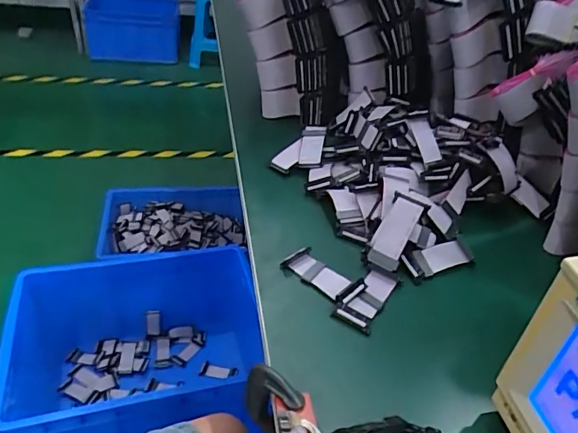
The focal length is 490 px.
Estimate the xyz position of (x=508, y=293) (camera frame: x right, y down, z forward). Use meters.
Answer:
(0.255, 0.089, 0.563)

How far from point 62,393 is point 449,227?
1109mm

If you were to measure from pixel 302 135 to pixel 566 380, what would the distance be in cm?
51.5

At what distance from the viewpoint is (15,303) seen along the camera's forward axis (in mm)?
1134

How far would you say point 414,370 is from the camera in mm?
478

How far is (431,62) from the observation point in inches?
32.16

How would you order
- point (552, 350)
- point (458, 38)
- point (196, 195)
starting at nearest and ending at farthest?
point (552, 350) → point (458, 38) → point (196, 195)

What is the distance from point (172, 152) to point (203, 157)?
0.172m

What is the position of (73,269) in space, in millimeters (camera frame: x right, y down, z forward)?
(-558, 138, 1258)

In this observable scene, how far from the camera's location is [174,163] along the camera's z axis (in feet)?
8.127

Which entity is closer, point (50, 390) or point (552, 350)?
point (552, 350)

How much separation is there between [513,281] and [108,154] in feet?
7.199

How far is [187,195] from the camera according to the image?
69.07 inches

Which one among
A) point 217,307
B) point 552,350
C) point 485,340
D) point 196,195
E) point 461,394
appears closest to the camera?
point 552,350

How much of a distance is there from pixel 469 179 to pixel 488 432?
344 mm

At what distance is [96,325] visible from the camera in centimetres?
134.5

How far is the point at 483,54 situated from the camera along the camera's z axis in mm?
717

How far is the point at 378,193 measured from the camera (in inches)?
24.95

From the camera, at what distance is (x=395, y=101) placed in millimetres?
822

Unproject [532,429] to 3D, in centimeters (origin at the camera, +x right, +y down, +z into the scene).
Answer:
(19.1, 16.7, 38.1)

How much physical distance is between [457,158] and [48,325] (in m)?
1.094

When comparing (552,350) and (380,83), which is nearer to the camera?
(552,350)

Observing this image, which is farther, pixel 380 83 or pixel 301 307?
pixel 380 83
